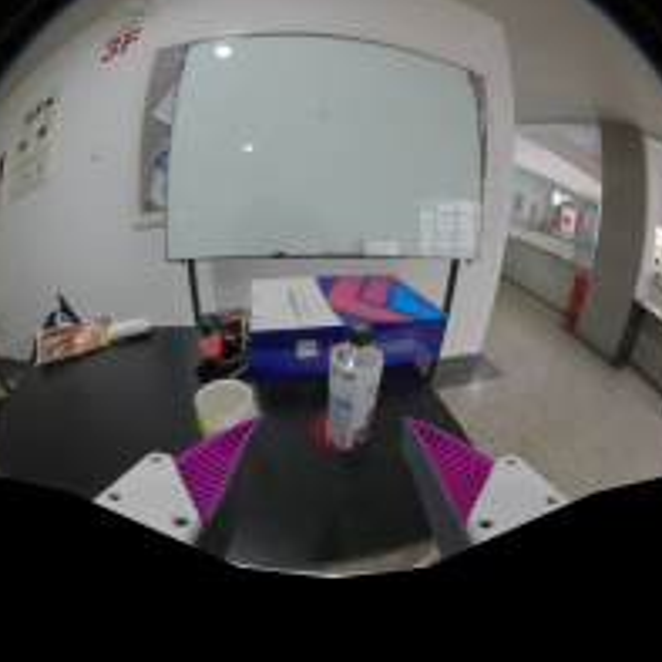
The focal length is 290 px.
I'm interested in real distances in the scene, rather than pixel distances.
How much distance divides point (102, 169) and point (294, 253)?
3.972 ft

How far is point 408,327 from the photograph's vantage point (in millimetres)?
591

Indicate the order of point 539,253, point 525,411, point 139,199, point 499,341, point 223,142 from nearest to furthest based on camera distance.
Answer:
point 223,142 → point 139,199 → point 525,411 → point 499,341 → point 539,253

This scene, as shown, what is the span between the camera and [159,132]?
3.166 ft

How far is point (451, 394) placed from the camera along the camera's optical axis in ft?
5.64

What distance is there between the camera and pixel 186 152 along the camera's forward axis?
770 millimetres

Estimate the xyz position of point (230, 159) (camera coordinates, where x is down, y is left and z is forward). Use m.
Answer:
(-0.563, 0.338, 0.814)

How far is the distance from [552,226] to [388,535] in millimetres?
4893

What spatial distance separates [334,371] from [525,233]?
489.8 centimetres

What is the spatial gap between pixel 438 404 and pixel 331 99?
1.00 meters

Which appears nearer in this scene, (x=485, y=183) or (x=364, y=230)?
(x=364, y=230)

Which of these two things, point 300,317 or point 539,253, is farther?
point 539,253

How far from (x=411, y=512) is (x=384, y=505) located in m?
0.04

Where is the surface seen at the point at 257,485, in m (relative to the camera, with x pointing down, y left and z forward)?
(0.209, 0.099, 0.347)

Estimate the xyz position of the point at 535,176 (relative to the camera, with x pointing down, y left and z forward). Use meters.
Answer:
(-2.346, -3.219, 3.238)

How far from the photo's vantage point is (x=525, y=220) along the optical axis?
3.68 meters

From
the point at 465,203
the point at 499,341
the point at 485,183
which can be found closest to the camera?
the point at 465,203

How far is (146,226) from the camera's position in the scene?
47.10 inches

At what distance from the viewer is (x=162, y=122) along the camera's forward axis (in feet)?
3.09

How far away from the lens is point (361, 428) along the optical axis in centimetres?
38.8

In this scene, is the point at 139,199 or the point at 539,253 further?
the point at 539,253

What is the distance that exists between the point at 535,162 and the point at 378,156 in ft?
13.85

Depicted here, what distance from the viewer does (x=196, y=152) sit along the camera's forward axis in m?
0.78
